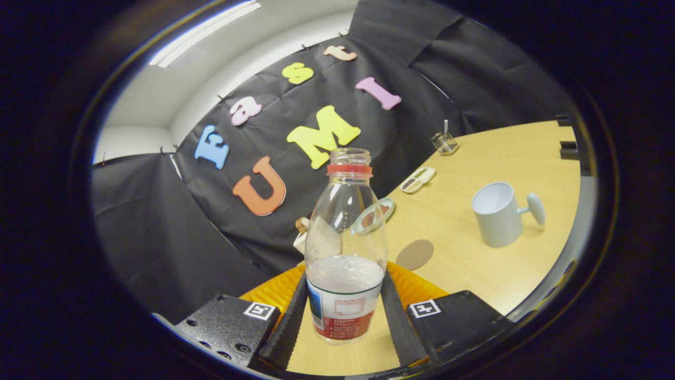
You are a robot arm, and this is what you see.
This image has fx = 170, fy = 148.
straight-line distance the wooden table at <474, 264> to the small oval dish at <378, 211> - 256 mm
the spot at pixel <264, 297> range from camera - 79 mm
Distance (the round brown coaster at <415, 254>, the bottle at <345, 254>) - 326 mm
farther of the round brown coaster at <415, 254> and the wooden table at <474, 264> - the round brown coaster
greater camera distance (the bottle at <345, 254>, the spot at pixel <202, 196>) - the spot at pixel <202, 196>
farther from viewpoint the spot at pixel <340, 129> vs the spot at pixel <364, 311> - the spot at pixel <340, 129>
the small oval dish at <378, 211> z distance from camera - 108 mm
